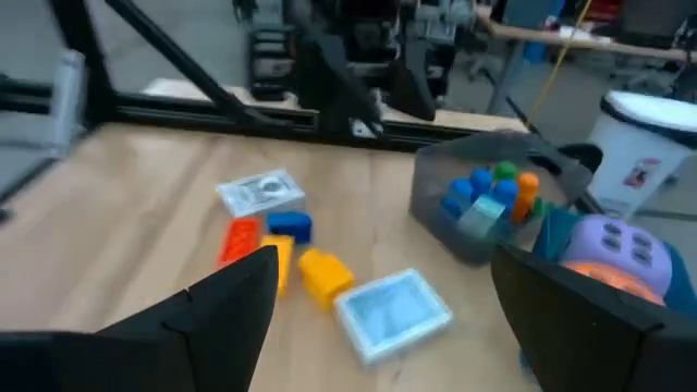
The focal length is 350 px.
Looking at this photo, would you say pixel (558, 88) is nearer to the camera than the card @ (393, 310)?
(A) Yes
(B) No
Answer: B
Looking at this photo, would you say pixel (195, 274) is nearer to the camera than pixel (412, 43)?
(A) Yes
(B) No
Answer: B
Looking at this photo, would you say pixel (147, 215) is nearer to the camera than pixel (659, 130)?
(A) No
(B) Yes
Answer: B
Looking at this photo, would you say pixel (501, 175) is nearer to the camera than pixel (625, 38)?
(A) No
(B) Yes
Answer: B
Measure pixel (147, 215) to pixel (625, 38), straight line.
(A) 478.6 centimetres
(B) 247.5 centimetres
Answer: B
